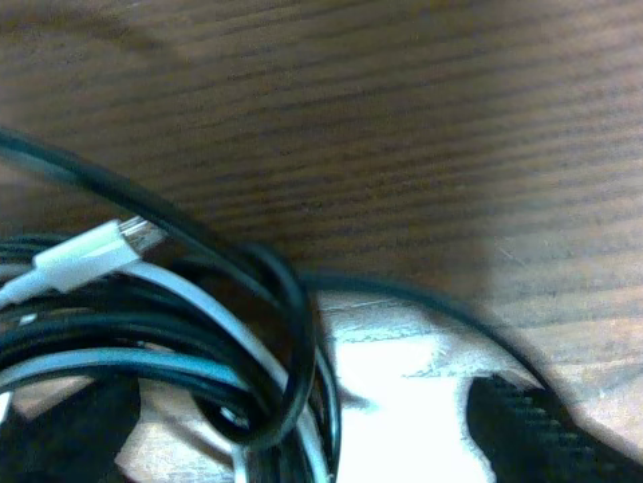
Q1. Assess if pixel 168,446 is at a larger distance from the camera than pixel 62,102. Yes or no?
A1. Yes.

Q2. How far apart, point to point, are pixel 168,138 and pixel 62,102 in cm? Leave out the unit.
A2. 2.7

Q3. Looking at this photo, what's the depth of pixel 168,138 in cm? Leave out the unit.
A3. 10.6

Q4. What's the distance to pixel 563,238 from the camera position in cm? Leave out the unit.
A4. 11.3

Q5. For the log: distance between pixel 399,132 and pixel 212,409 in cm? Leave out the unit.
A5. 8.4

